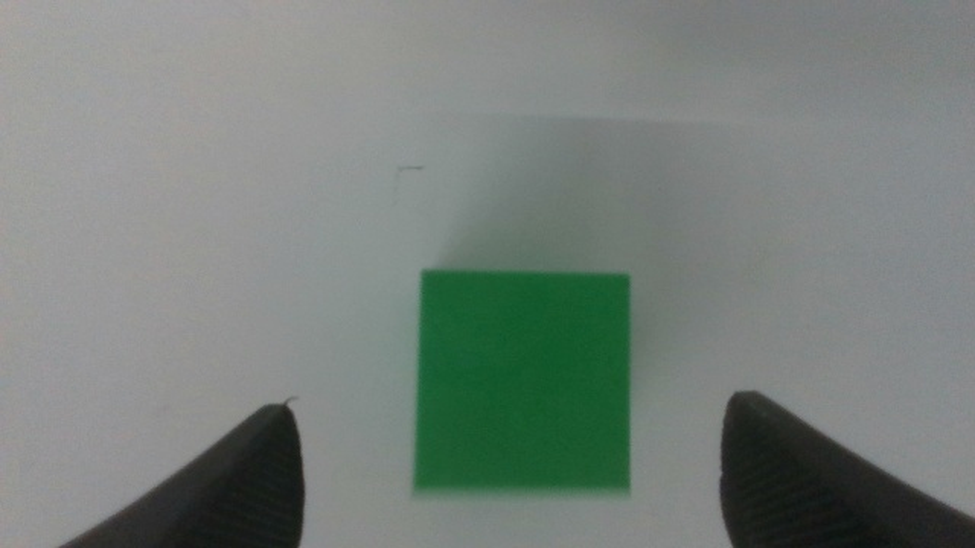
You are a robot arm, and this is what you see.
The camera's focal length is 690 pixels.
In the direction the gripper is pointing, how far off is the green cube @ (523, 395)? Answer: 1.2 in
